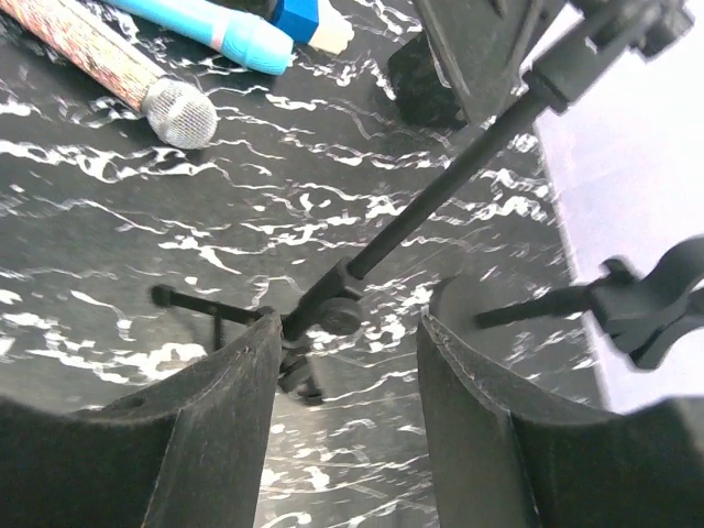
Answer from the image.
The sideways direction that takes the gripper toward the microphone @ [182, 116] is left.
In the photo, the microphone @ [182, 116] appears, relative to the thin black stand @ [563, 74], more to the left.
the microphone @ [182, 116] is the destination; in depth from the camera, the thin black stand @ [563, 74] goes farther
